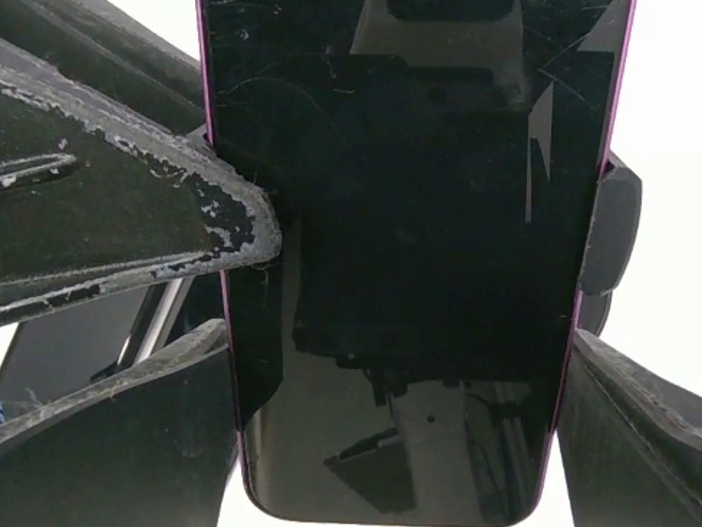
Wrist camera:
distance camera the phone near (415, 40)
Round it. ~4 inches.
